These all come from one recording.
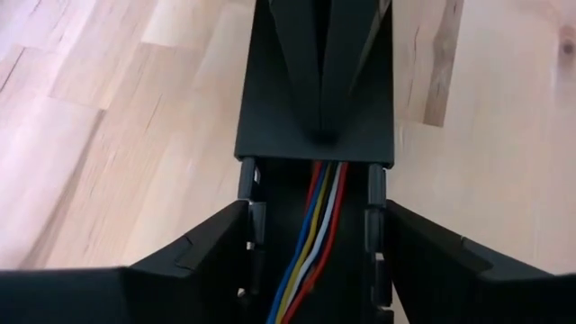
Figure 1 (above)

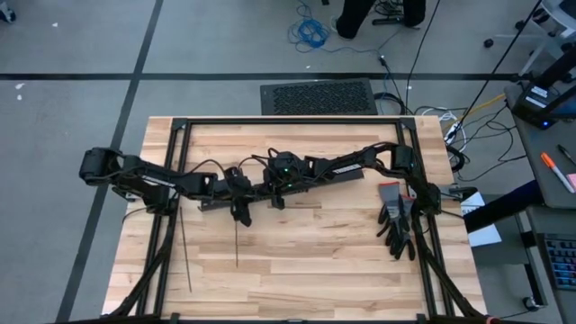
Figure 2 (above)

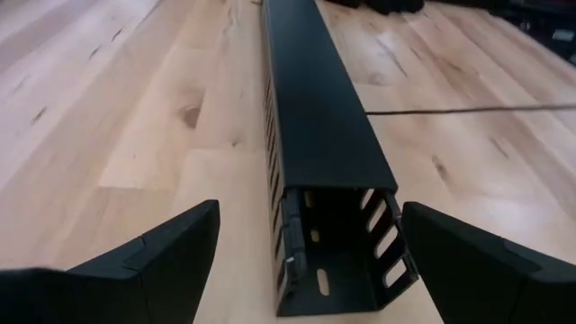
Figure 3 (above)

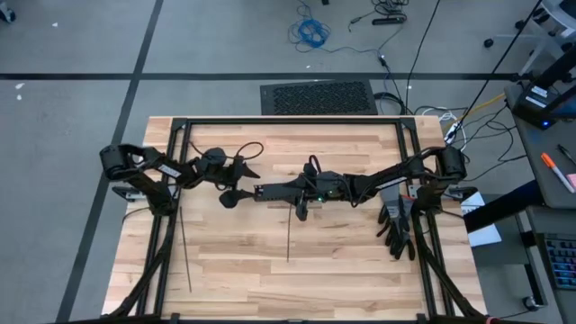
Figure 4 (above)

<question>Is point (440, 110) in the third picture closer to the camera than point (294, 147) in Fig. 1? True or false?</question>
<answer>false</answer>
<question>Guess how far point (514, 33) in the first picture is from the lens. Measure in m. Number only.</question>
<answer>0.141</answer>
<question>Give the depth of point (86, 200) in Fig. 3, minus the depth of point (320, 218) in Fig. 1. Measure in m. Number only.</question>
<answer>0.044</answer>
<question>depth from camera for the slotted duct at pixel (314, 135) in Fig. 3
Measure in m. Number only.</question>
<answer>0.144</answer>
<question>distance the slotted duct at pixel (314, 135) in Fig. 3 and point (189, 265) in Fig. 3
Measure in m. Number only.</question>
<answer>0.087</answer>
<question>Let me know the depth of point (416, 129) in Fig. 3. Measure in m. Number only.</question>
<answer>0.244</answer>
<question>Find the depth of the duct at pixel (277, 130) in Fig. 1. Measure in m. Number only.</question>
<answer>0.097</answer>
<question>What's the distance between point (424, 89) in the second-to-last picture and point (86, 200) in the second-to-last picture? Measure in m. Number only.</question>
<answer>0.302</answer>
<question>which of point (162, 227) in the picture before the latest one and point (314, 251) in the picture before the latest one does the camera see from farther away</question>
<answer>point (314, 251) in the picture before the latest one</answer>
